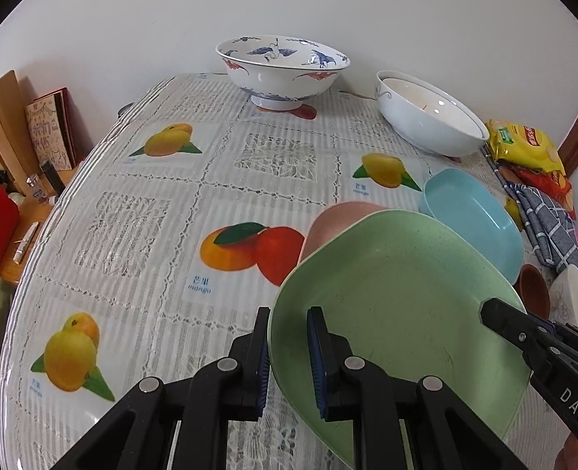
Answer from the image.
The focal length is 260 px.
<question>Please report the distance between the lens and the spot at pixel x=241, y=127.
a: 5.7 inches
b: 2.9 inches
c: 11.2 inches
d: 22.0 inches</question>
<answer>c</answer>
<question>Is the spot at pixel x=214, y=390 more than 1 inch from where the picture was taken?
a: Yes
b: No</question>
<answer>a</answer>
<question>what is distance between the spot at pixel x=410, y=413 and the spot at pixel x=259, y=377
a: 1.3 inches
b: 2.0 inches</question>
<answer>b</answer>
